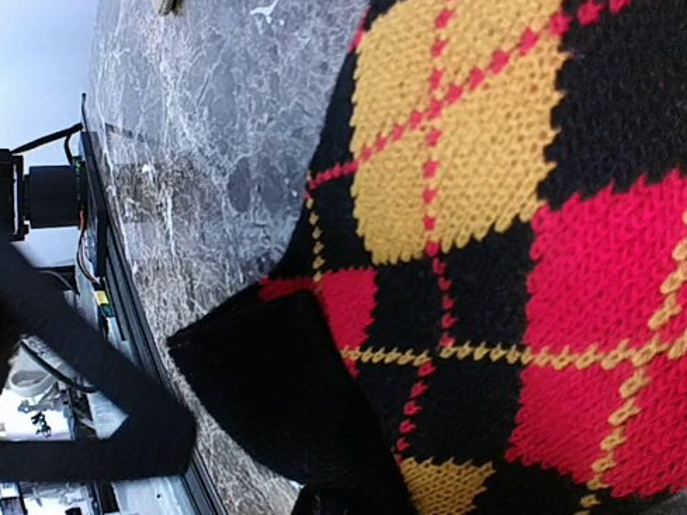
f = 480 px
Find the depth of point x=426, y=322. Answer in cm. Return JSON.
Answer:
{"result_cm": 6.8}
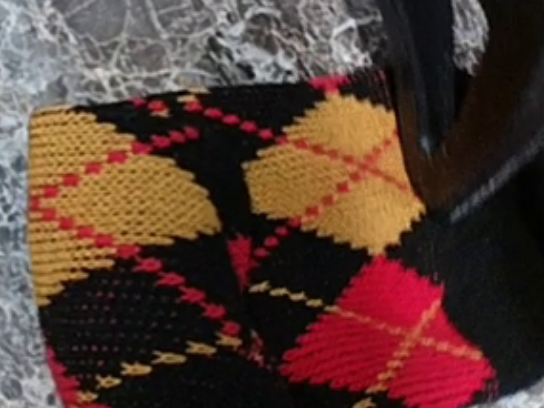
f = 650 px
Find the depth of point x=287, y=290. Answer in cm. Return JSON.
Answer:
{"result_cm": 11.7}
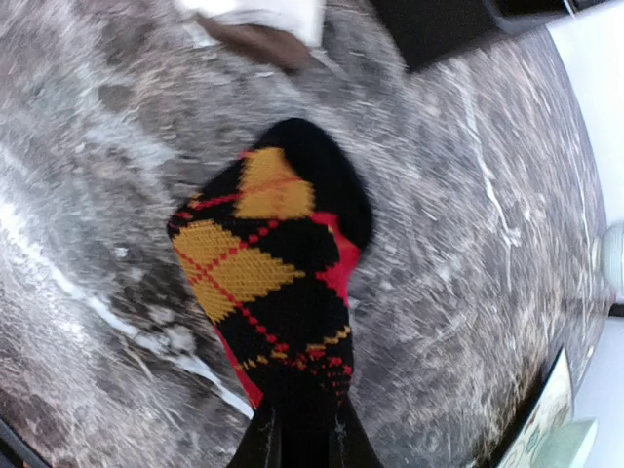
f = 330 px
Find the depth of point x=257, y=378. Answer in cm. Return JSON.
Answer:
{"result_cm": 8.1}
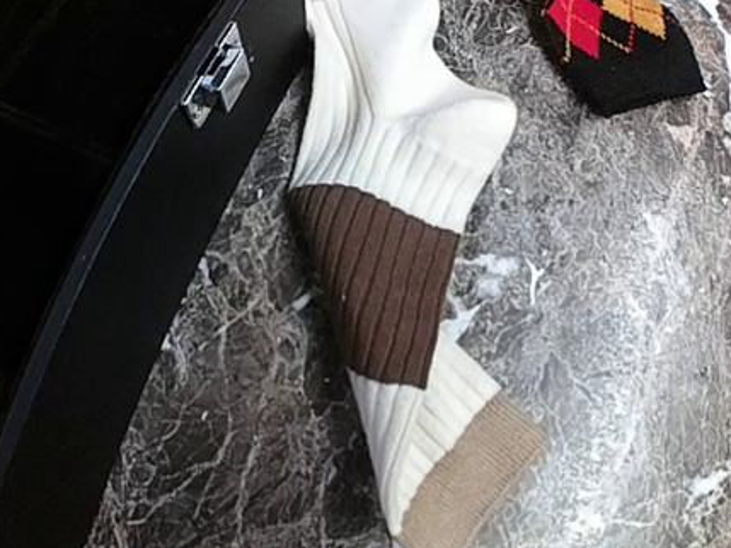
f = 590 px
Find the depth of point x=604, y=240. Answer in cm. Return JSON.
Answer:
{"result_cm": 22.2}
